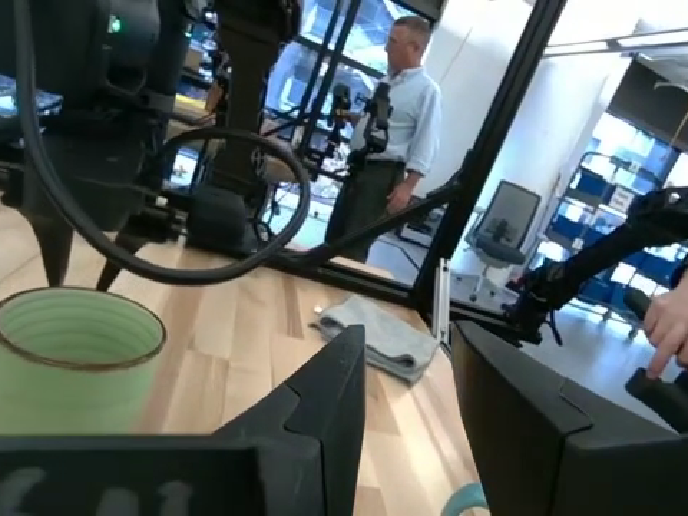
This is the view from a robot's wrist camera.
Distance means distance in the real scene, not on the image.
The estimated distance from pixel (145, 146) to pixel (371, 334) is 16.5 inches.
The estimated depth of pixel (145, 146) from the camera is 10.4 inches.
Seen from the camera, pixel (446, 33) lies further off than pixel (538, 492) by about 158.5 inches.
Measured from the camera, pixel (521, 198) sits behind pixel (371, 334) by 136.8 inches.
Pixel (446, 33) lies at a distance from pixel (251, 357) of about 168.7 inches.
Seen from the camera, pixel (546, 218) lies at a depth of 176.7 inches.
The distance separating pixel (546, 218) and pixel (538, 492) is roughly 191.5 inches.
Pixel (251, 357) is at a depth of 19.5 inches.
